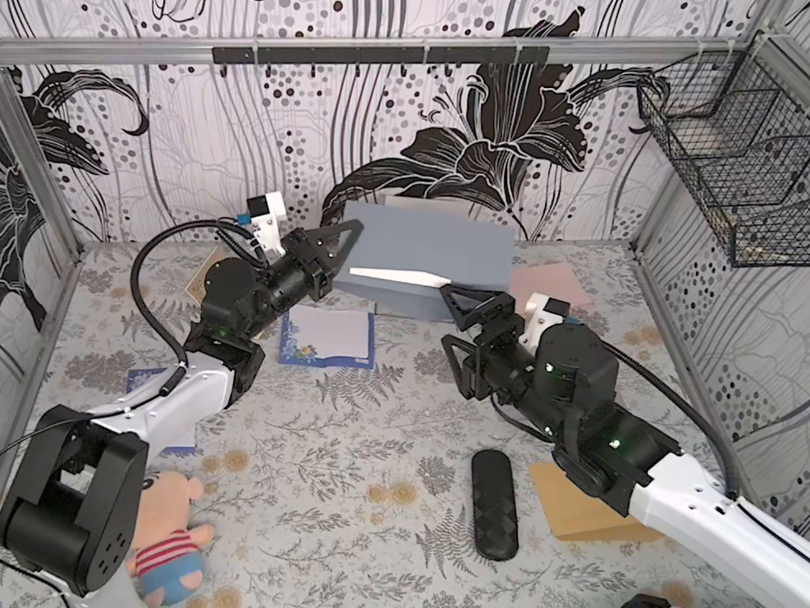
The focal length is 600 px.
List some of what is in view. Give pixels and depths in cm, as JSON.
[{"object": "pig plush toy", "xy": [165, 564], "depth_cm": 78.1}, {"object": "black wire basket", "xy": [761, 149], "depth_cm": 91.2}, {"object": "black remote control", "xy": [491, 468], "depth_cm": 90.7}]
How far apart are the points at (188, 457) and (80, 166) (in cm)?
57.7
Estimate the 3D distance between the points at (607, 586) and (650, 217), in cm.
72.7
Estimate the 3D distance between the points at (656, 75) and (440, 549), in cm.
82.3
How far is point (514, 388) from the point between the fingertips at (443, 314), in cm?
14.6
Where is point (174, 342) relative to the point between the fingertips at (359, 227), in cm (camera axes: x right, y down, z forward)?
-21.0, 14.0, -11.2
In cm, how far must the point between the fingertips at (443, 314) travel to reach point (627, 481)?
28.7
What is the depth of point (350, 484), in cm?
91.3
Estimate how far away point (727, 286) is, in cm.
102.5
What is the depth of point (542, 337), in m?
0.570
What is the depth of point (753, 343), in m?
0.960
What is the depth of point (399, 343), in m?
1.079
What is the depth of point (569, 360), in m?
0.547
